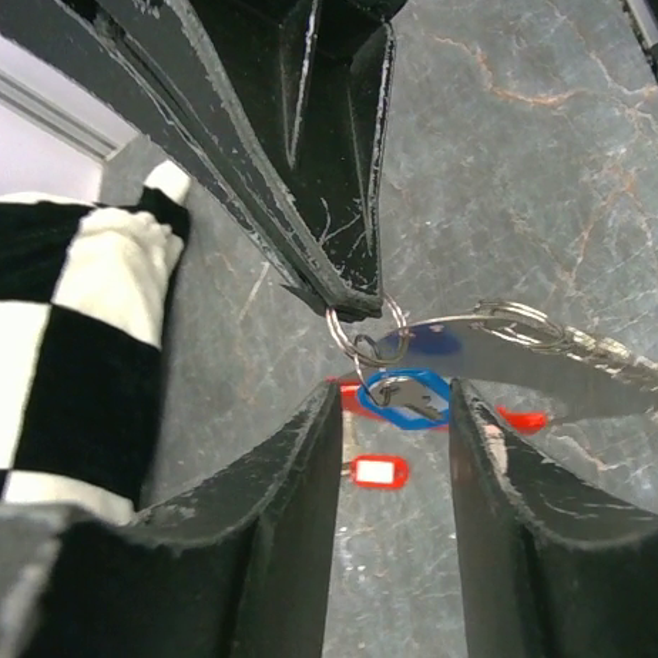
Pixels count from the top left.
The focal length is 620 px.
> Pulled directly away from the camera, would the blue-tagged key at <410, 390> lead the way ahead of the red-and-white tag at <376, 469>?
No
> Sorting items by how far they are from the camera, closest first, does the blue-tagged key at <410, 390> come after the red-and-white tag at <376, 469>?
No
